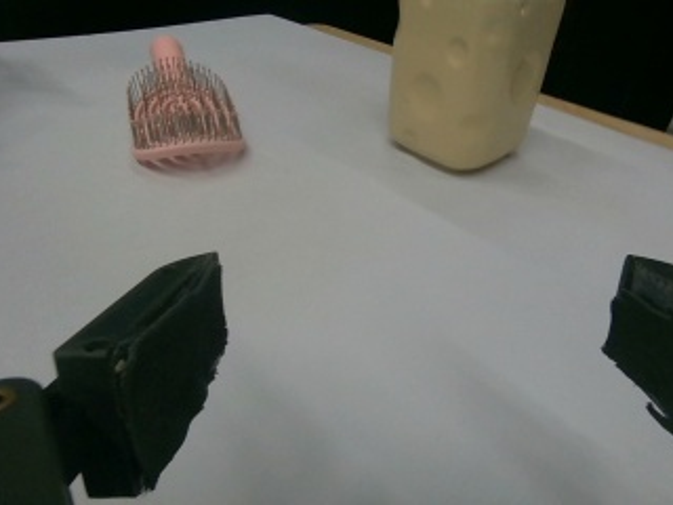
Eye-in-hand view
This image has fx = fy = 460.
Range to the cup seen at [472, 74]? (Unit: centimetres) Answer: 26.4
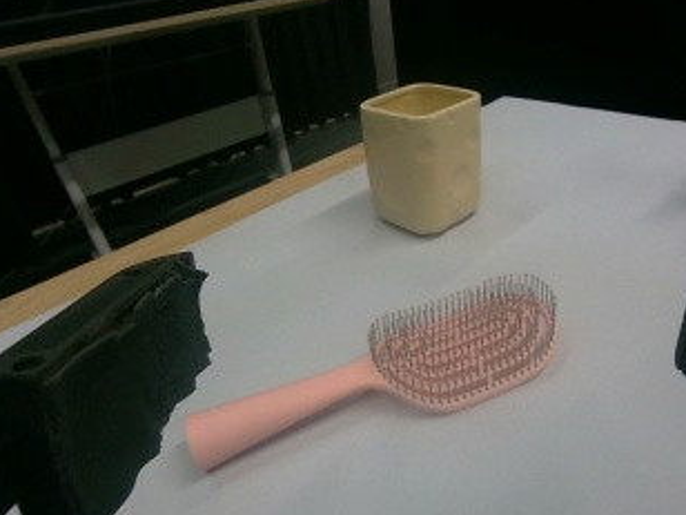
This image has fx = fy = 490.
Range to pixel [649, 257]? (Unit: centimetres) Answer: 35.5
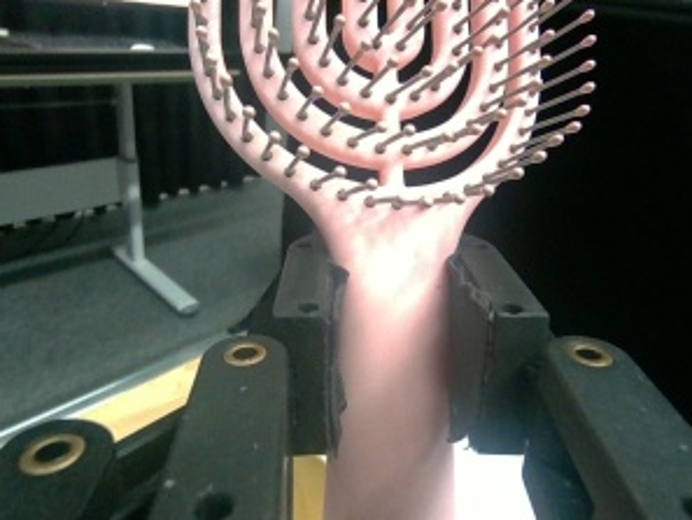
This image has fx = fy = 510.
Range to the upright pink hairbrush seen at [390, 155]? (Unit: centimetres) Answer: 8.9
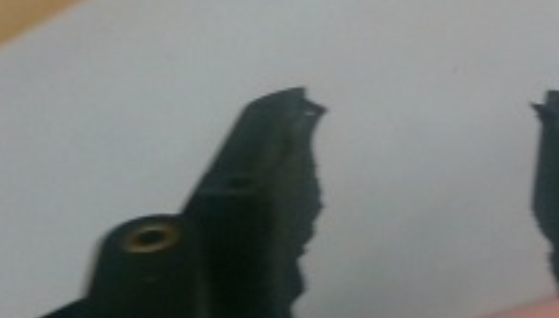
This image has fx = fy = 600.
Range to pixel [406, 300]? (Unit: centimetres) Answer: 17.9
